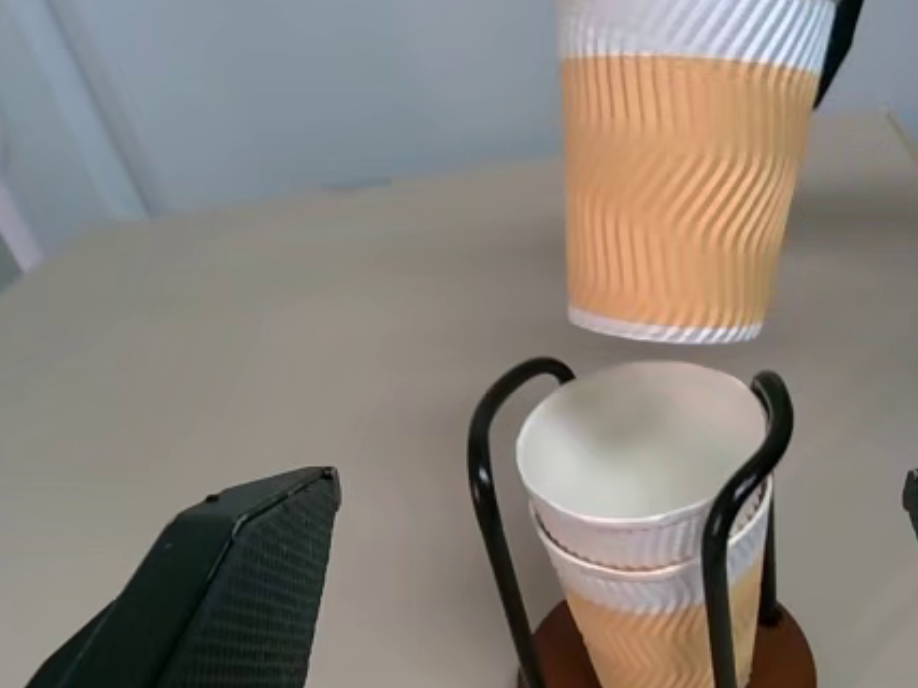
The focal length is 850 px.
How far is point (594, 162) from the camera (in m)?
0.209
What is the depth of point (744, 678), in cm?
26.8
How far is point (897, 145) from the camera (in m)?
0.578
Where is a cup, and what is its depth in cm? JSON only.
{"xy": [689, 52], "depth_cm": 18.8}
